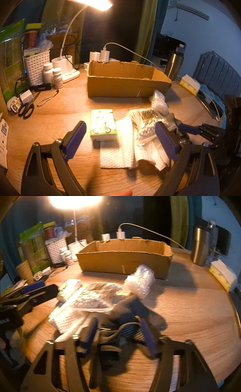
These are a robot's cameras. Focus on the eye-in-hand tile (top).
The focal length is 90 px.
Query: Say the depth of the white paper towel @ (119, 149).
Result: 14.6cm
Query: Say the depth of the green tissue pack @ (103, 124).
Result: 15.5cm
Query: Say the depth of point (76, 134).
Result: 8.4cm
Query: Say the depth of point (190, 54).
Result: 138.4cm
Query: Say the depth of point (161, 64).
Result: 117.9cm
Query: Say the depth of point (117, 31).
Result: 70.7cm
